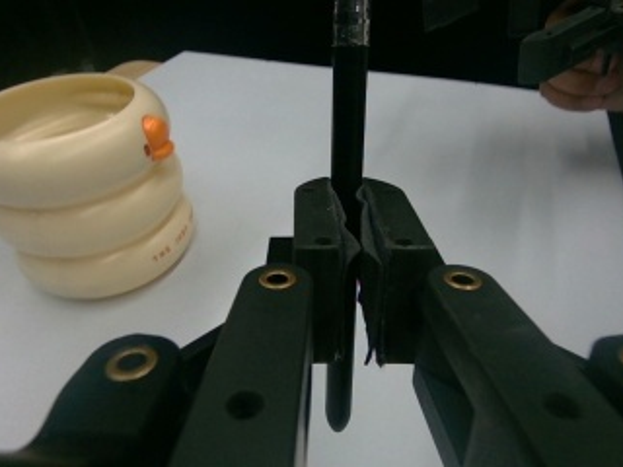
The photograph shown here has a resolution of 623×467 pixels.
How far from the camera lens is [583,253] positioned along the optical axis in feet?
0.868

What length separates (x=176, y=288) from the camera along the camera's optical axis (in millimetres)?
251

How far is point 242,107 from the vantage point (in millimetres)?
438

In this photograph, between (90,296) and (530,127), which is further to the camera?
(530,127)

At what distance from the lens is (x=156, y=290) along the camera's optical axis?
0.251 m

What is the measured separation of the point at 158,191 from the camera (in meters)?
0.226

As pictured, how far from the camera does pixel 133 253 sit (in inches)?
9.06

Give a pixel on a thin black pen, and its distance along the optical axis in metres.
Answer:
[349, 107], 0.084 metres

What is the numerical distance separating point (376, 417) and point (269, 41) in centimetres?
79.4

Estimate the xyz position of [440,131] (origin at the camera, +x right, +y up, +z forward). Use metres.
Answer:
(0.121, 0.095, 0.392)

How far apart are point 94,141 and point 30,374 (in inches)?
4.78

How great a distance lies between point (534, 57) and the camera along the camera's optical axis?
0.201 metres

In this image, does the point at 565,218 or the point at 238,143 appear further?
the point at 238,143

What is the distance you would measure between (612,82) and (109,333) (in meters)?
0.338

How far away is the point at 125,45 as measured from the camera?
122.8 centimetres

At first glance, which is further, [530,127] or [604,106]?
[530,127]

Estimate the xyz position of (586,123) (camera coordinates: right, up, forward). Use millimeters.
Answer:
(264, 106, 399)

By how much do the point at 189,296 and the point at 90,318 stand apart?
55 millimetres
